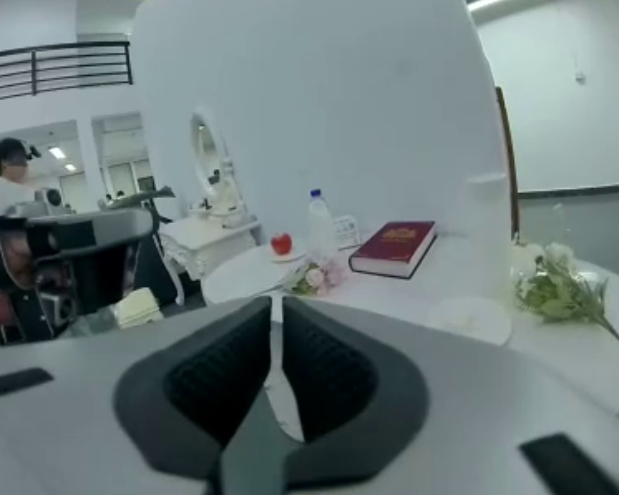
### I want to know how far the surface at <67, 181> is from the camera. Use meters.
3.07

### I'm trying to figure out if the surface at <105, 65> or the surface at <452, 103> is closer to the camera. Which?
surface at <452, 103>

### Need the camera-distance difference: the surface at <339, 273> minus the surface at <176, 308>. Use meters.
-1.44

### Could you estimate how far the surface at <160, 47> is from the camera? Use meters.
1.71

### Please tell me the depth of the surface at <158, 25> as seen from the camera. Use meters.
1.59

